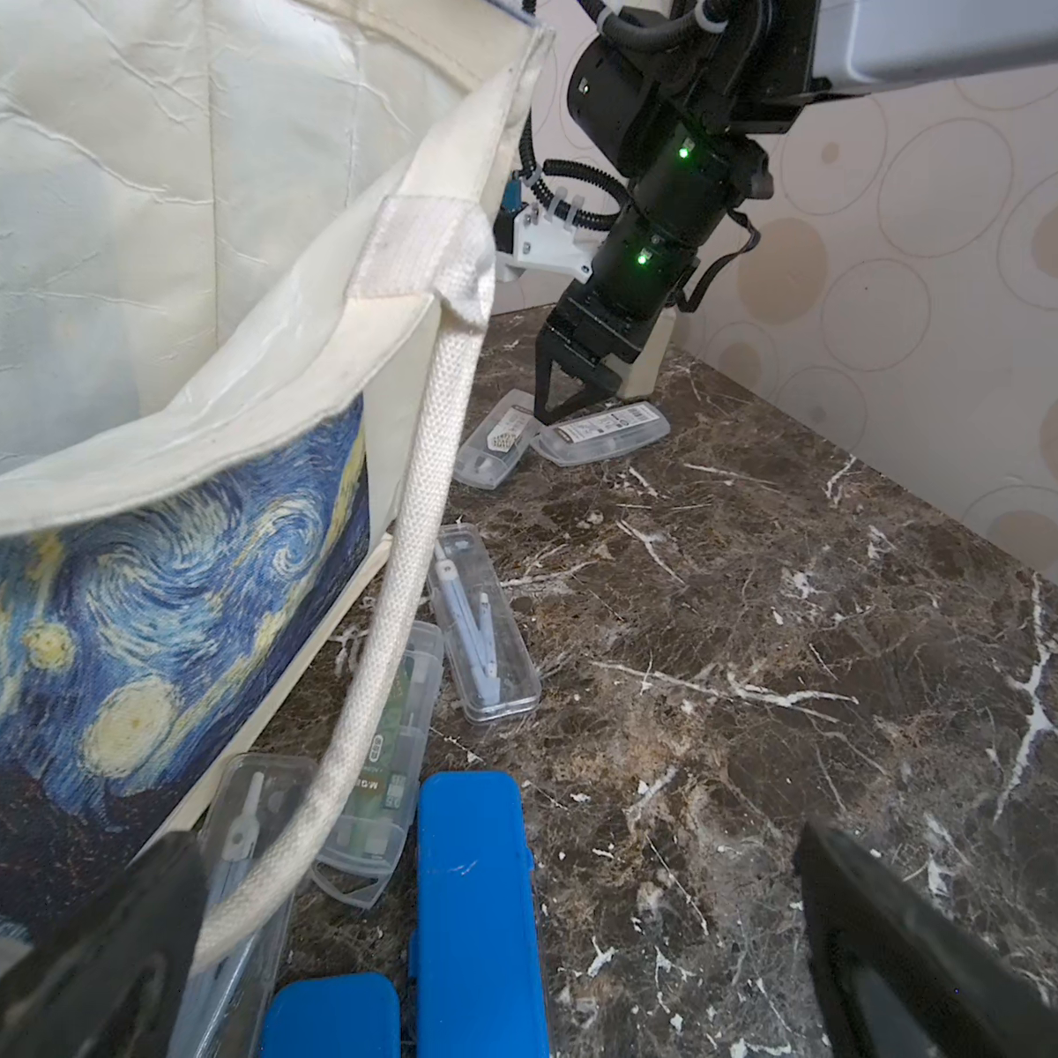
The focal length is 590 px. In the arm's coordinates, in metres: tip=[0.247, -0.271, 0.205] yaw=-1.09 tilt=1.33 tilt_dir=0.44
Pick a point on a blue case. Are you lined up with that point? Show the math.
Blue case: pixel (475, 915)
Where the gripper would land, going straight down: below the image
Error right in the image: about 0.018 m
Error up in the image: about 0.050 m
Image right, in the arm's axes = (cos(yaw), sin(yaw)) = (cos(-1.09), sin(-1.09)) = (0.462, -0.887)
Image up, in the arm's axes = (-sin(yaw), cos(yaw)) = (0.887, 0.462)
Move = error right * image right + error up * image up = 0.018 * (0.462, -0.887) + 0.050 * (0.887, 0.462) = (0.053, 0.007) m
Goal = tip + move = (0.247, -0.271) + (0.053, 0.007) = (0.300, -0.264) m
Length of the move = sqrt(0.053^2 + 0.007^2) = 0.053 m
Lined up (within 0.02 m)? 0.053 >= 0.02, so no
